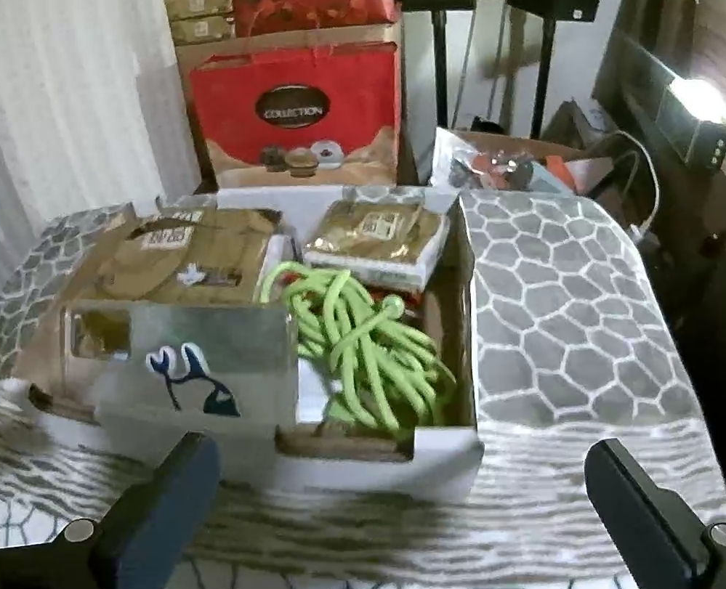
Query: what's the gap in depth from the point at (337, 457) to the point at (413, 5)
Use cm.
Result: 51.2cm.
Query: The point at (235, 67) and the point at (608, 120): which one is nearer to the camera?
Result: The point at (235, 67).
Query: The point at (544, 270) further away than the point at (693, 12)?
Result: No.
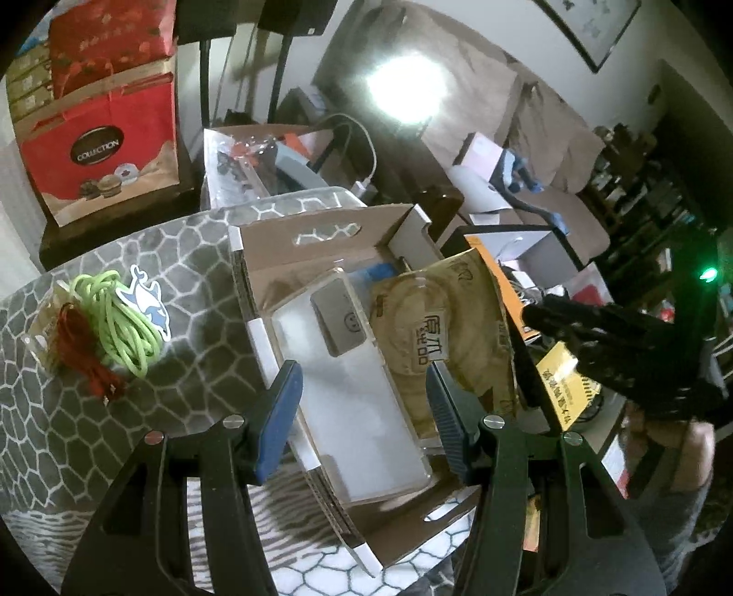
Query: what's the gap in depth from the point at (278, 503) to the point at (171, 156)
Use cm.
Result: 26.4cm.
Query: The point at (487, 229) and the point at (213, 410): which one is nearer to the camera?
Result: The point at (213, 410).
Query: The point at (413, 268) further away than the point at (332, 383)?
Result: Yes.
